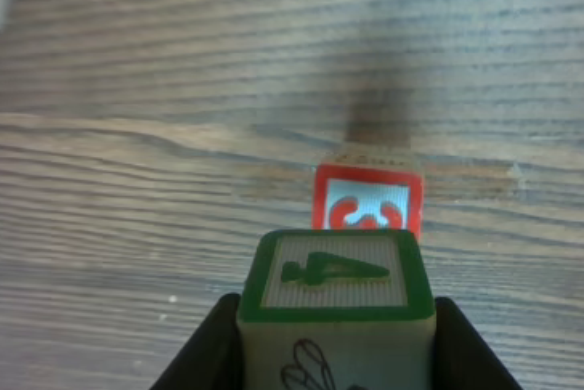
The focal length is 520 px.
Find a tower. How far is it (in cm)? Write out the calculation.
Location: (366, 204)
Opposite edges: (314, 183), (422, 195)
Size in the image = √((422 − 314)² + (195 − 183)²) = 109 px
Physical size ≈ 3.0 cm
Distance = focal length × physical size / size in the image = 520 × 3.0 / 109 = 14.3 cm
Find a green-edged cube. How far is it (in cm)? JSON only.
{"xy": [334, 278], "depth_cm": 8.5}
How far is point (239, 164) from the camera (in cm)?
23.8
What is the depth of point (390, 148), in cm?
23.1
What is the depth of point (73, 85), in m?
0.241
